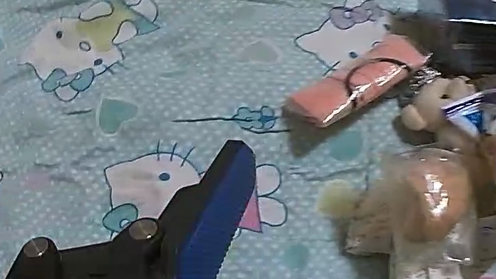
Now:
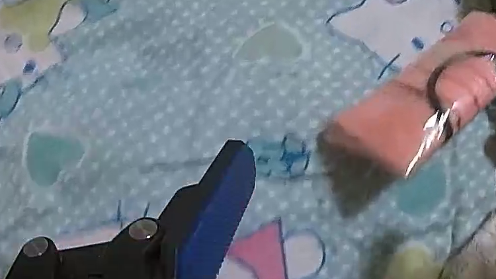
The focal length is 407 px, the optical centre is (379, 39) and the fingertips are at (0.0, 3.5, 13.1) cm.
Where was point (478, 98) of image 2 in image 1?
[377, 86]
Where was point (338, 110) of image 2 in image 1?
[295, 92]
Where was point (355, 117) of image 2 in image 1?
[304, 96]
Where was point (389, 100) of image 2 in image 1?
[325, 86]
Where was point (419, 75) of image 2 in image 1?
[344, 72]
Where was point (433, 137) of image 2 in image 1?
[343, 107]
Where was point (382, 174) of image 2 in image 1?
[320, 132]
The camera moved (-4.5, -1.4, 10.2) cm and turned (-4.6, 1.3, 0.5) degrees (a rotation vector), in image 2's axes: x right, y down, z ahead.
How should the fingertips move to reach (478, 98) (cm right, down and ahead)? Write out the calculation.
Same point in image 1: (377, 86)
Lens distortion: small
Corrected for the turn = (377, 86) rotated by (4.6, -1.3, -0.5) degrees = (368, 53)
Disparity in x = 368 - 478 = -110 px
Pixels from centre = 368 - 379 = -11 px
Depth = (focal length · move right - pixels from centre · move ahead) / disparity = (407 · (-4.5) - (-11) · 10.2) / (-110) = (-1831.5 - (-112.2)) / (-110) = -1719.3 / (-110) = 15.6 cm
Right of the camera ≈ 3.9 cm
Down from the camera ≈ 2.4 cm
From the fingertips = (right, down, depth) - fingertips = (3.9, 2.4, 15.6) - (0.0, 3.5, 13.1) = (3.9, -1.1, 2.5) cm
Between the fingers? no
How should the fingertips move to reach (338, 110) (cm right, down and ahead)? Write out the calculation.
Same point in image 1: (295, 92)
Lens distortion: small
Corrected for the turn = (295, 92) rotated by (4.6, -1.3, -0.5) degrees = (286, 60)
Disparity in x = 286 - 338 = -52 px
Pixels from centre = 286 - 379 = -93 px
Depth = (focal length · move right - pixels from centre · move ahead) / disparity = (407 · (-4.5) - (-93) · 10.2) / (-52) = (-1831.5 - (-948.6)) / (-52) = -882.9 / (-52) = 17.0 cm
Right of the camera = (x - centre x) · depth / focal length = (338 - 379) · 17.0 / 407 = -1.7 cm
Down from the camera = (y - centre y) · depth / focal length = (110 - 39) · 17.0 / 407 = 3.0 cm
From the fingertips = (right, down, depth) - fingertips = (-1.7, 3.0, 17.0) - (0.0, 3.5, 13.1) = (-1.7, -0.5, 3.9) cm
Between the fingers? no
